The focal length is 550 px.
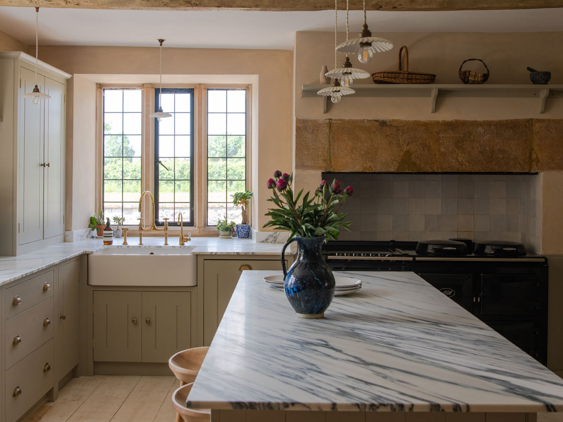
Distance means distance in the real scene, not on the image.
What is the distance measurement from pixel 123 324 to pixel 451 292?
2396mm

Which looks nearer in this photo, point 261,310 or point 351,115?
point 261,310

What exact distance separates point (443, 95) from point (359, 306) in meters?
2.37

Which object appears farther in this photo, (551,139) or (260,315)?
(551,139)

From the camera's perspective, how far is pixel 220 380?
4.96 feet

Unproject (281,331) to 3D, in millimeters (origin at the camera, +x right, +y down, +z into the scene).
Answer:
(-2, 429, 1986)

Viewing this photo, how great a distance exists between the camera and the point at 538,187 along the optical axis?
4228 millimetres

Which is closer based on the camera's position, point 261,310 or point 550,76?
point 261,310

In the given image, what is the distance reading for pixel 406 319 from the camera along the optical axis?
7.16 feet

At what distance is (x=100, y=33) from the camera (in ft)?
13.7

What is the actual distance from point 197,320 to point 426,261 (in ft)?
5.68

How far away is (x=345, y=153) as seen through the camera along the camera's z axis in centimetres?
421

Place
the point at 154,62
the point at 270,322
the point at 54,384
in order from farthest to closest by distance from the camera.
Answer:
1. the point at 154,62
2. the point at 54,384
3. the point at 270,322

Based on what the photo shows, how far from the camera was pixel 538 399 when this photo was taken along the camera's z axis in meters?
1.40

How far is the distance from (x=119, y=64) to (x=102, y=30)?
52 centimetres

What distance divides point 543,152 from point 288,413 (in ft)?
11.0

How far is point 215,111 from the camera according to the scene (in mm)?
5128

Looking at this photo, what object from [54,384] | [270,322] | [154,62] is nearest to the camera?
[270,322]

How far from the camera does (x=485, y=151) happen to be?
166 inches

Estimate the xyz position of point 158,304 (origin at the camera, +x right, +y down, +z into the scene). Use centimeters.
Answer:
(-92, 69, 407)

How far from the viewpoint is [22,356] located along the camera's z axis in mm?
3086

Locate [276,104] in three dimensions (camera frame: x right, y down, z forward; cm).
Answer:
(-4, -90, 461)

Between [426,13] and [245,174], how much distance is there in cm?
221
